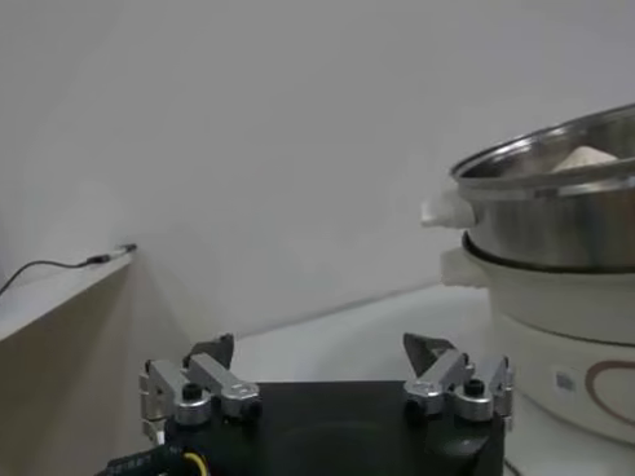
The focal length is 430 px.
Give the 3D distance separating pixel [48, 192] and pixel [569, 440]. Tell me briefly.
From pixel [48, 192] to pixel [569, 440] it is 0.812m.
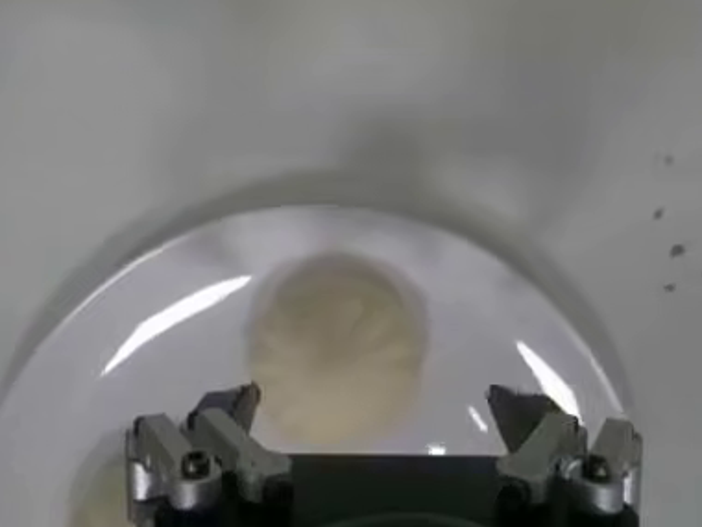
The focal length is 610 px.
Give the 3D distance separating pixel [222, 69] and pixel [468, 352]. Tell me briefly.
From pixel [222, 69] to pixel [468, 352] it is 0.195m.
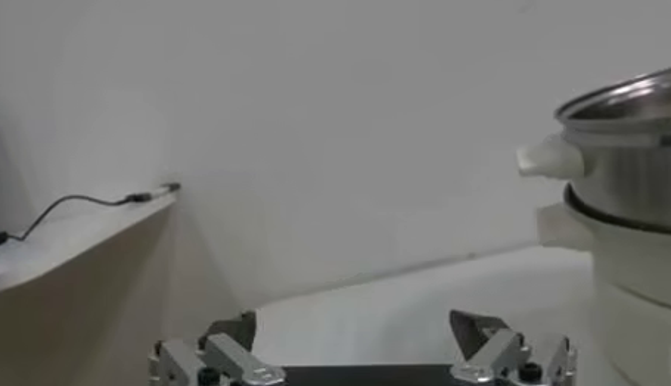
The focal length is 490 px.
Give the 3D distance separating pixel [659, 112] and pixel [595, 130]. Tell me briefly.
From pixel [659, 112] to pixel [595, 130] it is 0.194m.
